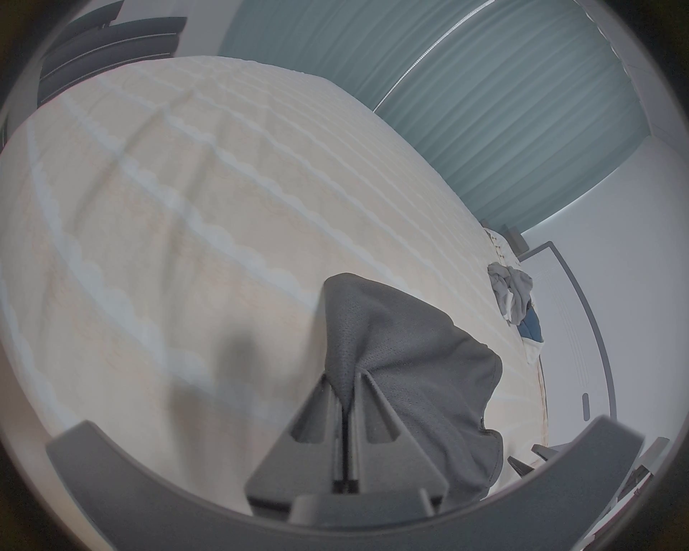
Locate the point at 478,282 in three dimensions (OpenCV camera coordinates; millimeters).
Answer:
(357, 18, 423)

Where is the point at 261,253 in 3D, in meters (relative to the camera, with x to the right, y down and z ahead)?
(-0.058, -0.016, 0.126)

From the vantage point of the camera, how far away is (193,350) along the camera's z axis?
7.6cm

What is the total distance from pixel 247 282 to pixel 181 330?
0.048m

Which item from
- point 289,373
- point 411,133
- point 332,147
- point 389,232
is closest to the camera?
point 289,373

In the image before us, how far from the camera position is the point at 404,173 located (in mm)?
453

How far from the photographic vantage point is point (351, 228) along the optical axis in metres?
0.198

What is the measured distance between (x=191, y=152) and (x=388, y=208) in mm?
261

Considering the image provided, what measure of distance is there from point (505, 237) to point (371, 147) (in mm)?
1776

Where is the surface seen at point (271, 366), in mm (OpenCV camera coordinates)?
(-41, 52, 97)

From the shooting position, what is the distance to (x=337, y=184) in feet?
0.731

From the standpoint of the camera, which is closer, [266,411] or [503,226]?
[266,411]

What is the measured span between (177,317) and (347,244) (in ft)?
0.494

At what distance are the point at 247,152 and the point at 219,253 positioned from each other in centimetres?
12.3

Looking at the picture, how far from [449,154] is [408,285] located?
1504mm

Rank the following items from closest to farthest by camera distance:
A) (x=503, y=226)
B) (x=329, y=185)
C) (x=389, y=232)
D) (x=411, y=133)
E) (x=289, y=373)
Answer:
(x=289, y=373), (x=329, y=185), (x=389, y=232), (x=411, y=133), (x=503, y=226)

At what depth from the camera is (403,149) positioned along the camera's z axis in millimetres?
678

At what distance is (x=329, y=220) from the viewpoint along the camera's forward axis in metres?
0.183

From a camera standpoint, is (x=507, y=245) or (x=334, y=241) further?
(x=507, y=245)

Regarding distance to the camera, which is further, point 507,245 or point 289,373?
point 507,245

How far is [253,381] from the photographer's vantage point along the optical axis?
8.7cm

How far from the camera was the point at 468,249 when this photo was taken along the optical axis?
19.65 inches

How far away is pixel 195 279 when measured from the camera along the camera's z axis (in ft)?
0.299
